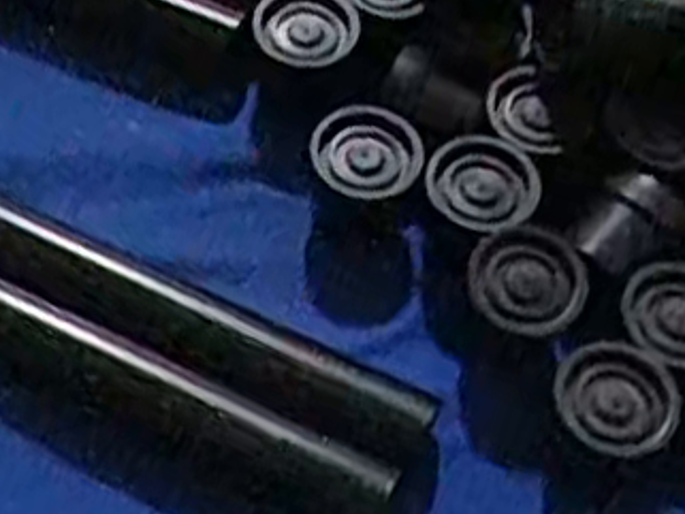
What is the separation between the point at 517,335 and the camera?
0.404 m

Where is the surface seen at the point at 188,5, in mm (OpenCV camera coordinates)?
(-52, -86, 457)

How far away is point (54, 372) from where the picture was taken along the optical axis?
1.302ft

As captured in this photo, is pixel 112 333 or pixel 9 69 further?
pixel 9 69

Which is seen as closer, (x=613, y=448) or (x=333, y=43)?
(x=613, y=448)

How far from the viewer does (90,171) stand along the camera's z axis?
16.86 inches

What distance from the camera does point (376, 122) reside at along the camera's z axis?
42.8 centimetres

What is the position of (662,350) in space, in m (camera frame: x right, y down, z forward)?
(0.094, 0.027, 0.403)

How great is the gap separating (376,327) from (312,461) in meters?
0.050

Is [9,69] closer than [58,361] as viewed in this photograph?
No

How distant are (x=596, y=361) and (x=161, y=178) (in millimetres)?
149

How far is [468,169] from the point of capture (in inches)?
16.86

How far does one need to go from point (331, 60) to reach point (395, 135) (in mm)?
34

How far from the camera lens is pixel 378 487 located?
1.265 ft

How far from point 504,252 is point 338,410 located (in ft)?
0.229

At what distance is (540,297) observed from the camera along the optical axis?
406 mm

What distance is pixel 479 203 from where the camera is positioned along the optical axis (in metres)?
0.422

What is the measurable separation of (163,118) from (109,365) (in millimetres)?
97

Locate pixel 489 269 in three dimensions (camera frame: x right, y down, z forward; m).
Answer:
(0.044, 0.004, 0.407)

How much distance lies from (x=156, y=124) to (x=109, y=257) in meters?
0.058

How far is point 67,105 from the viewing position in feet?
1.439
